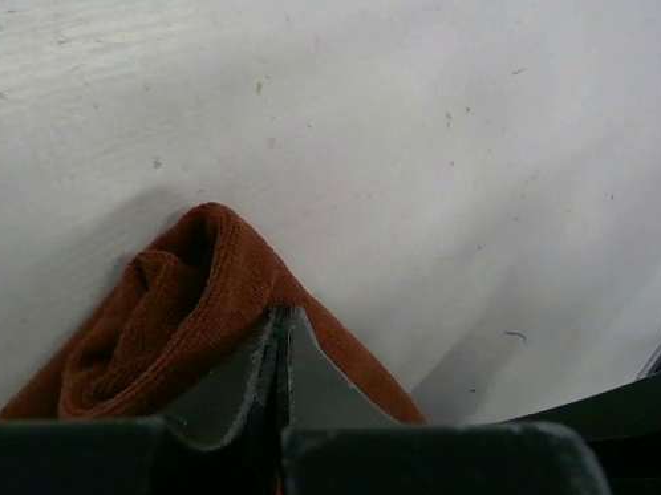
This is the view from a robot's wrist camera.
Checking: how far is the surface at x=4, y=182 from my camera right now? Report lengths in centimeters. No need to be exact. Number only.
13
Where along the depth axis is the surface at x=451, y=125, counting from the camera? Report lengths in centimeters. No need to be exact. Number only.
24
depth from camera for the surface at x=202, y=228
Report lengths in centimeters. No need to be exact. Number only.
15
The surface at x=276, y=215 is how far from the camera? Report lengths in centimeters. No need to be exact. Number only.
18
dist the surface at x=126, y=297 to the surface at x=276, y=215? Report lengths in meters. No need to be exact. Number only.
0.06
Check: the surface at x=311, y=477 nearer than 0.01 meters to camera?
no
